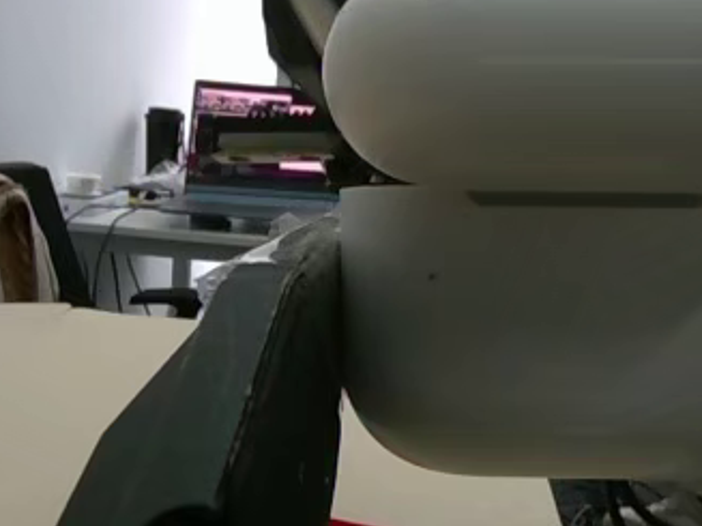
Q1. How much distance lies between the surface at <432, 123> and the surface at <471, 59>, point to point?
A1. 0.7 cm

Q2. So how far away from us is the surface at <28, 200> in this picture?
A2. 103.8 cm

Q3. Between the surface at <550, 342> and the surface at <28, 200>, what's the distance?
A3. 103.1 cm

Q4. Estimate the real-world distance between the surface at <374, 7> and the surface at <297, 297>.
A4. 2.8 cm

